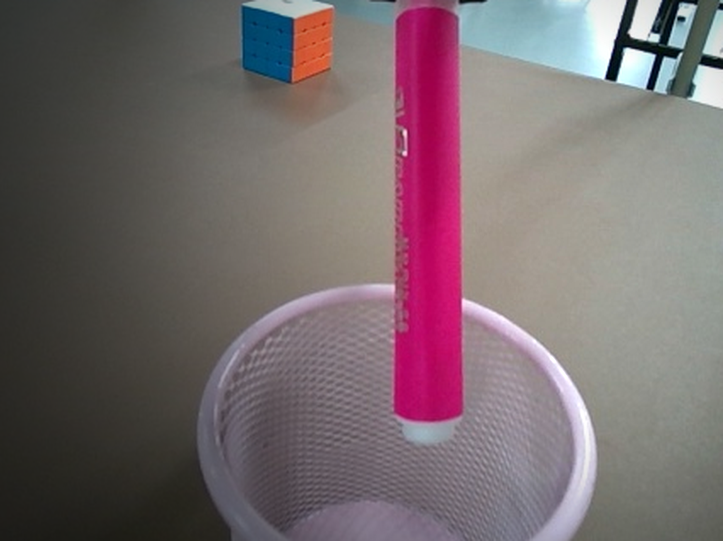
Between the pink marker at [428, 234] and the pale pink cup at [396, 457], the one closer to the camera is the pink marker.
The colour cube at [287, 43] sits 55 centimeters from the camera.
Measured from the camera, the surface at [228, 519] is 13 centimeters away.
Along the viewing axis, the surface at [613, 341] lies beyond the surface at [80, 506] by 8 centimeters.
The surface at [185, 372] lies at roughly 28 centimeters from the camera.
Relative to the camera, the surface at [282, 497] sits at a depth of 21 centimeters.
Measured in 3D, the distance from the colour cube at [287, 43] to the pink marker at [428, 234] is 46 centimeters.
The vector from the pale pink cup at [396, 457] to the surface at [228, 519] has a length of 10 centimeters.
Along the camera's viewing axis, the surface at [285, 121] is 50 centimeters out.
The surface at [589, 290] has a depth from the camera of 34 centimeters.
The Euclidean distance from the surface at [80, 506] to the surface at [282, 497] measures 8 centimeters.
